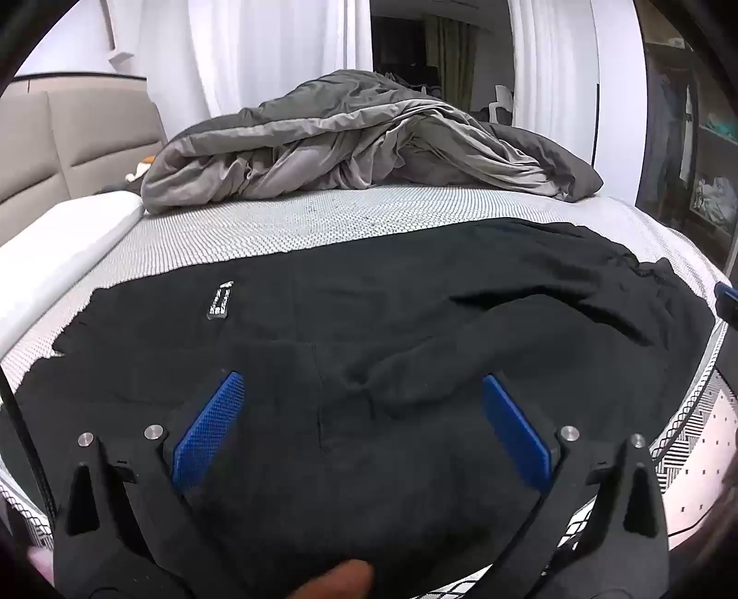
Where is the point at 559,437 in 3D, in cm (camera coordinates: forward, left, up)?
(5.7, -5.3, -3.9)

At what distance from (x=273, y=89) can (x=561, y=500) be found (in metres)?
1.803

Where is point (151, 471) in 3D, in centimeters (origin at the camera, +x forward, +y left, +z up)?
(4.5, 5.3, -4.4)

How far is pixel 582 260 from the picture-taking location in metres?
0.299

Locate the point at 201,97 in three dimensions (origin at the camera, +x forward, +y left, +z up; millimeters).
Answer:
(1113, 906, 1092)

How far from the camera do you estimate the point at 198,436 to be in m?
0.067

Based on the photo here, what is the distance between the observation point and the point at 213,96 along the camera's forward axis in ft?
3.770

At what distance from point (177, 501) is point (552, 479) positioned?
8.7 cm

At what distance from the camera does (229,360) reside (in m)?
0.228

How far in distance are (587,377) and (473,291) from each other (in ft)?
0.463

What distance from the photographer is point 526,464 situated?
2.42 inches

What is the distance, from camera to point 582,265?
28.6 centimetres

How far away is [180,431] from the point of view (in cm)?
6.2

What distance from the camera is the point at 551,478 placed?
1.88 inches

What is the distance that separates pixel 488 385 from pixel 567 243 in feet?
1.314

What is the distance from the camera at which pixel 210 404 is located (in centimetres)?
7.8
